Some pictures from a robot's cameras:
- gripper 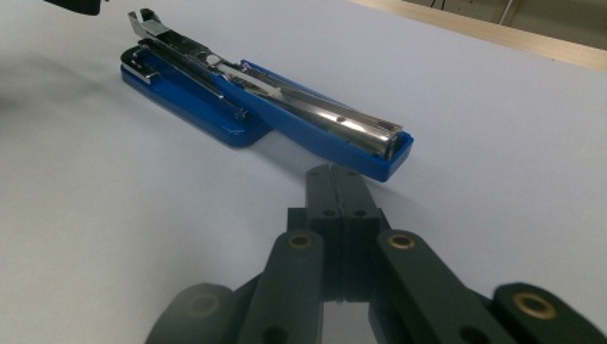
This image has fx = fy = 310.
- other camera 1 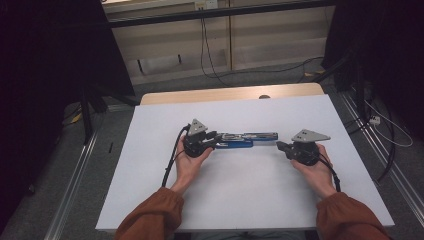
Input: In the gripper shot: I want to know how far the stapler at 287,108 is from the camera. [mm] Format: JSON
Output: {"estimate_mm": 157}
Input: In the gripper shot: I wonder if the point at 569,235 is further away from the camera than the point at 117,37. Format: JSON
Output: {"estimate": false}
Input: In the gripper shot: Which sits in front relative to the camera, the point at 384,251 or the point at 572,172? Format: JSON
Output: {"estimate": "point at 384,251"}
